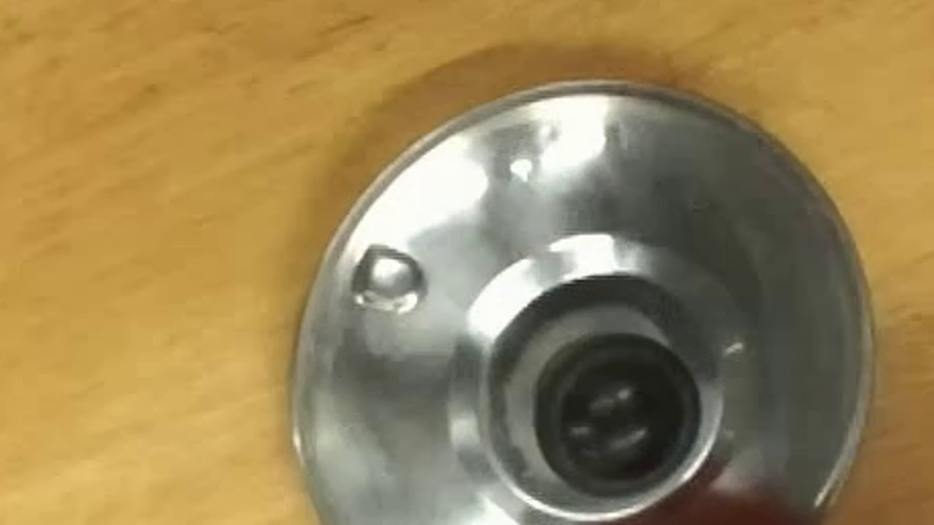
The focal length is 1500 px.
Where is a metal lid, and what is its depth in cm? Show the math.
Position in the image: (585, 333)
Edge pixels: (340, 233), (823, 509)
Size in pixels = sqrt((823 - 340)^2 + (509 - 233)^2) = 556 px
Actual size: about 9.0 cm
Distance from the camera = focal length * actual size / size in pixels = 1500 * 9.0 / 556 = 24.3 cm
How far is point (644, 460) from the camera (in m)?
0.23
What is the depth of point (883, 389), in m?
0.25
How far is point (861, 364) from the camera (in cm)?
23.8
